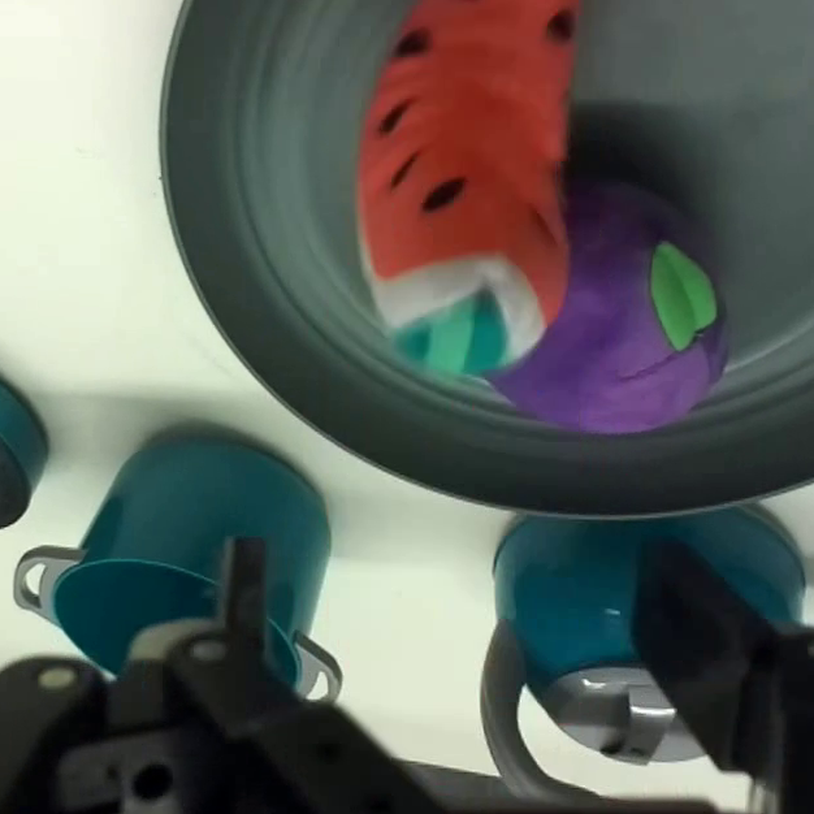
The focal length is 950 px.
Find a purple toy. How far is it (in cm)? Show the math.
Pixel: (622, 369)
Edges: (584, 430), (673, 211)
Size in the image = √((673 − 584)² + (430 − 211)²) = 236 px
True size ≈ 6.0 cm
Distance from the camera = focal length × true size ÷ size in the image = 950 × 6.0 ÷ 236 = 24.2 cm
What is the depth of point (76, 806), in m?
0.113
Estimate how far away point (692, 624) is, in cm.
14.4
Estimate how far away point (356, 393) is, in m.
0.345
